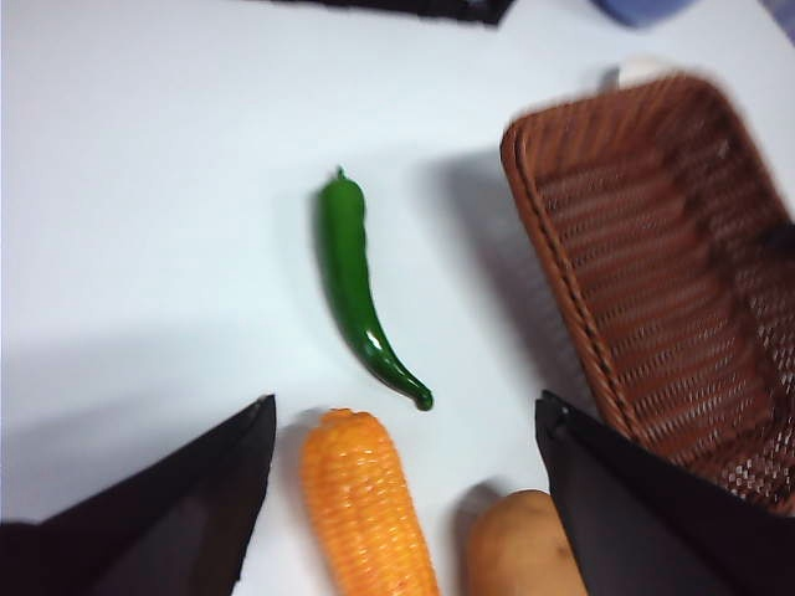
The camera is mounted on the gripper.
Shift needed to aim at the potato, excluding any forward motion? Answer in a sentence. The horizontal and vertical correction to target the potato is 5.5 centimetres to the right and 14.2 centimetres down.
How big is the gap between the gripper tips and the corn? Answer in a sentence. Measured from the fingertips, the corn is 15.1 centimetres away.
